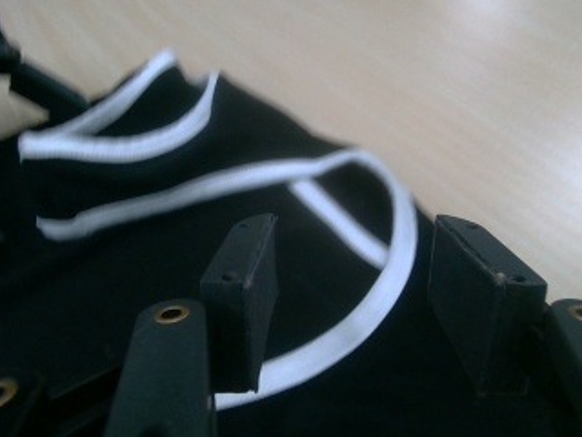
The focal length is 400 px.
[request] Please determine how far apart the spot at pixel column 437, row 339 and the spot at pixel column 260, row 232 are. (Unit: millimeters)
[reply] 101 millimeters
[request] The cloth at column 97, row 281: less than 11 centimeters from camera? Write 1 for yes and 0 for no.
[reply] 0
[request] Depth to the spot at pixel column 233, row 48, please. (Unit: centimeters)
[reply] 29.6 centimeters
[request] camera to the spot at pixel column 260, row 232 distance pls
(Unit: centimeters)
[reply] 9.2 centimeters
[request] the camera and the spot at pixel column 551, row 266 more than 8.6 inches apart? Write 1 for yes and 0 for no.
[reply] 0
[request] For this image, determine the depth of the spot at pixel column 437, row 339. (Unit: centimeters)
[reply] 15.4 centimeters
